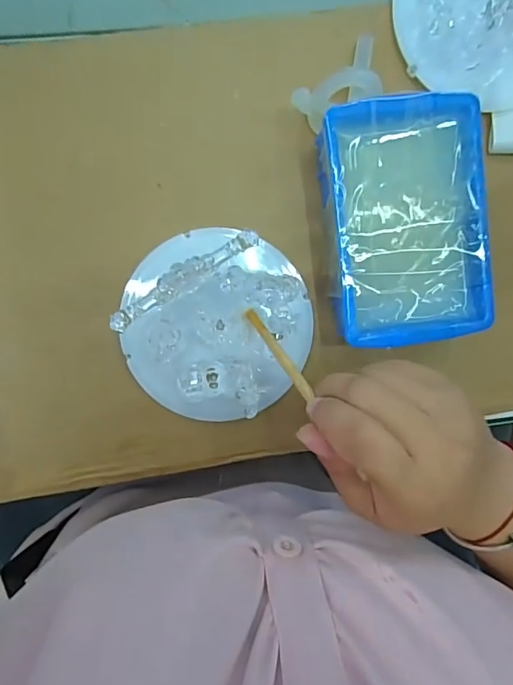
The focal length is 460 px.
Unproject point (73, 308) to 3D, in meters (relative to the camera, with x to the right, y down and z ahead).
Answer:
(-0.129, -0.024, 0.327)

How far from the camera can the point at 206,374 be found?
31.6 cm

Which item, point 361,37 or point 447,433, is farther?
point 361,37

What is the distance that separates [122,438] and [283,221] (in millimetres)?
193

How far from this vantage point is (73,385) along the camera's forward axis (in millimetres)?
327

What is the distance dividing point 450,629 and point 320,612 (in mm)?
63

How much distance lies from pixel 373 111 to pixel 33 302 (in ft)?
0.826

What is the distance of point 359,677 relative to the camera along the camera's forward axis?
0.635 ft

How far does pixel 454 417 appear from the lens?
20.2cm

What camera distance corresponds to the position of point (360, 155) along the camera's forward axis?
0.276 metres

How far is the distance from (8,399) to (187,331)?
13.3 centimetres

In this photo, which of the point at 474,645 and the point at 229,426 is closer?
the point at 474,645

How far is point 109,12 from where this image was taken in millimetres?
306

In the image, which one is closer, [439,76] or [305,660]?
[305,660]

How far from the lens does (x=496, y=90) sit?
319 mm

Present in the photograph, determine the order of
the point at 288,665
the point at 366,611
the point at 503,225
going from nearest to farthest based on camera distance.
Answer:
the point at 288,665 → the point at 366,611 → the point at 503,225

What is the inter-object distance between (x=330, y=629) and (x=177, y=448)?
162 mm

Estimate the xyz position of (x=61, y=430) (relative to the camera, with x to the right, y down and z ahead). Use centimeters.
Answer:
(-13.7, 6.1, 32.5)

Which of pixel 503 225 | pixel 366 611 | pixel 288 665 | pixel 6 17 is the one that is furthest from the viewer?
pixel 503 225

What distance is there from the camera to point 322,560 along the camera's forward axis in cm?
23.4

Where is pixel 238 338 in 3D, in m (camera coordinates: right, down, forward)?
(-0.012, -0.003, 0.313)

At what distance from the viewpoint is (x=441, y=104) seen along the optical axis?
0.275m

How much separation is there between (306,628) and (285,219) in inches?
9.75
